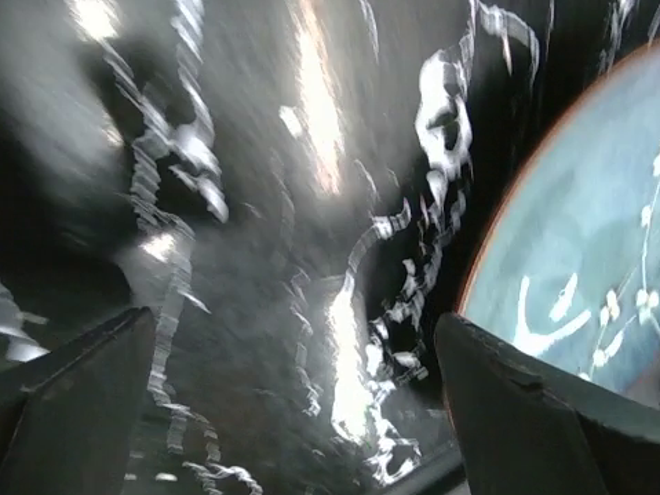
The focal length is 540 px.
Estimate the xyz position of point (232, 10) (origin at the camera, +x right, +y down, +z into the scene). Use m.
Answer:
(-0.026, -0.062, 0.139)

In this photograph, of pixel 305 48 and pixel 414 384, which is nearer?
pixel 305 48

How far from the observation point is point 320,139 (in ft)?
0.56

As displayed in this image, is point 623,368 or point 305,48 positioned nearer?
point 305,48

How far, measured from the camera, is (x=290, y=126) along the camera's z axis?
162mm

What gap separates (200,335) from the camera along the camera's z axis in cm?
17.4

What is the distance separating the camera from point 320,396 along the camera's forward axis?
0.717 feet

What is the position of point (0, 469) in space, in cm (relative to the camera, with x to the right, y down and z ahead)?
(-4.5, 3.0, 6.9)

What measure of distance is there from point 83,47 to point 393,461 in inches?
9.07

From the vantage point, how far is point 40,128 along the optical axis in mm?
125

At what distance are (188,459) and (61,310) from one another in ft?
0.26

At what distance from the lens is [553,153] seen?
231 mm

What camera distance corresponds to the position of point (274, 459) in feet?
0.72

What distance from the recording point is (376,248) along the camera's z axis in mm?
203

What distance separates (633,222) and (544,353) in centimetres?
8.2

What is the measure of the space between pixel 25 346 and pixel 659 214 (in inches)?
12.14

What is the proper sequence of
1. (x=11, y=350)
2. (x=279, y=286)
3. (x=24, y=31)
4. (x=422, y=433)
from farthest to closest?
(x=422, y=433) > (x=279, y=286) > (x=11, y=350) > (x=24, y=31)

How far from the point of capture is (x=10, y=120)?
0.12 m

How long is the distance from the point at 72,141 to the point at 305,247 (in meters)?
0.08

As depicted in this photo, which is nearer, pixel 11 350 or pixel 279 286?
pixel 11 350

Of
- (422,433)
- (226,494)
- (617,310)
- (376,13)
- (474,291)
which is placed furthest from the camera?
(617,310)

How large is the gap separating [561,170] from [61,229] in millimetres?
201

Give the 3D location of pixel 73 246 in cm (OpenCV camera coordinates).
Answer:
(-6.9, 0.0, 14.0)
